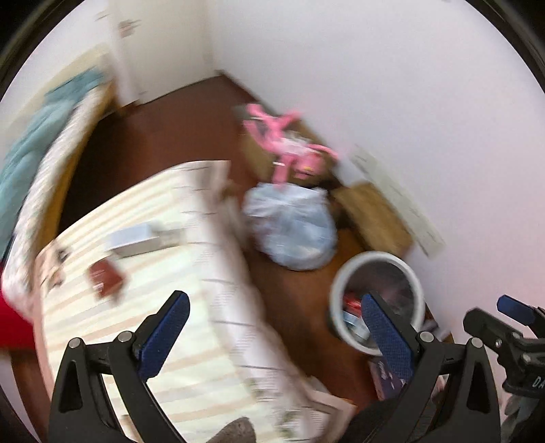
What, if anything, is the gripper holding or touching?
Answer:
Nothing.
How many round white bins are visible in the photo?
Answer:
There is one round white bin.
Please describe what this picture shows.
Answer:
The picture shows a room viewed from above a robot's black gripper, with a pale striped surface holding a few small objects on the left, and a translucent plastic bag, cardboard items and a round white bin on a brown floor beside a white wall.
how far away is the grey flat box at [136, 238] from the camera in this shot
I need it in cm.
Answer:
28.3 centimeters
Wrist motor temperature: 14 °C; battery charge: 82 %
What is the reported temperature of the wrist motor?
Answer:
The wrist motor temperature is 14 °C.
